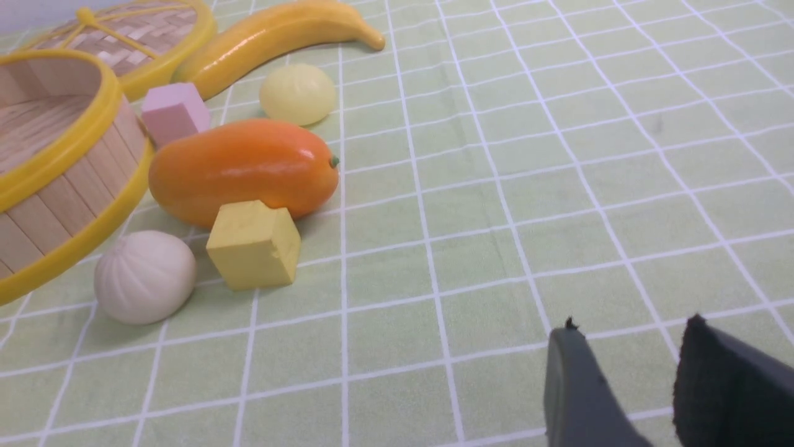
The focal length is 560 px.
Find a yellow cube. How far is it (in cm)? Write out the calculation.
Pixel: (255, 236)
Edges: (206, 249), (300, 240)
Span in the image = sqrt((300 - 206)^2 + (249 - 240)^2) = 94 px
True span: about 5.4 cm
Depth = focal length * true span / span in the image = 560 * 5.4 / 94 = 32.2 cm
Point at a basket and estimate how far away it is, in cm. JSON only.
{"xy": [75, 143], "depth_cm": 34.8}
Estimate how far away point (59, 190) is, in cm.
34.3
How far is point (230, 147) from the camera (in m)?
0.330
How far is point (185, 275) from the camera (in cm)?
31.0
